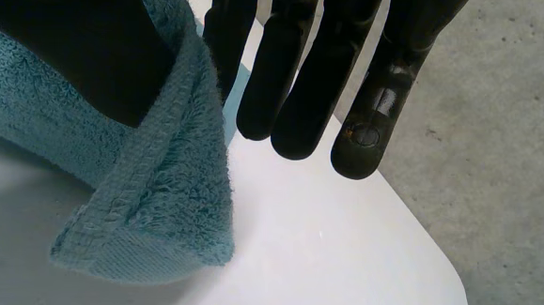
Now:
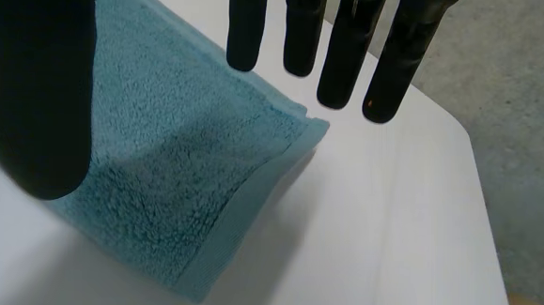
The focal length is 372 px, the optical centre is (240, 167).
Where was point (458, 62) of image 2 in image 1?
[468, 216]
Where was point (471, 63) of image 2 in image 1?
[479, 221]
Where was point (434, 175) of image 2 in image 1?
out of view
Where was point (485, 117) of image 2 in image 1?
[480, 273]
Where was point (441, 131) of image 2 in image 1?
[445, 286]
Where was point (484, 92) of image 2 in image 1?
[484, 250]
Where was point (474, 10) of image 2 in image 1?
[493, 177]
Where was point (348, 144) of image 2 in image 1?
out of view
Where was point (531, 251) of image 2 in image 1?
out of view
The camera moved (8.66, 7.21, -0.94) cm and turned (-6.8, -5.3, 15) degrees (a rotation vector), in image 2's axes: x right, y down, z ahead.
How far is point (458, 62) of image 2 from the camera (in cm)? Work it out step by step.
Match in image 1: (468, 216)
Lens distortion: small
With the camera's turn undone = (468, 216) rotated by (6.8, 5.3, -15) degrees = (518, 105)
Shift in x = 518 - 458 = 60 px
Pixels from centre = 518 - 240 = 278 px
Depth = (focal length · move right - pixels from centre · move ahead) / shift = (372 · 8.66 - 278 · (-0.94)) / 60 = (3221.52 - (-261.32)) / 60 = 3482.84 / 60 = 58.0 cm
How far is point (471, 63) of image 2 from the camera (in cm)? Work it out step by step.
Match in image 1: (479, 221)
Lens distortion: small
With the camera's turn undone = (479, 221) rotated by (6.8, 5.3, -15) degrees = (531, 107)
Shift in x = 531 - 471 = 60 px
Pixels from centre = 531 - 240 = 291 px
Depth = (focal length · move right - pixels from centre · move ahead) / shift = (372 · 8.66 - 291 · (-0.94)) / 60 = (3221.52 - (-273.54)) / 60 = 3495.06 / 60 = 58.3 cm
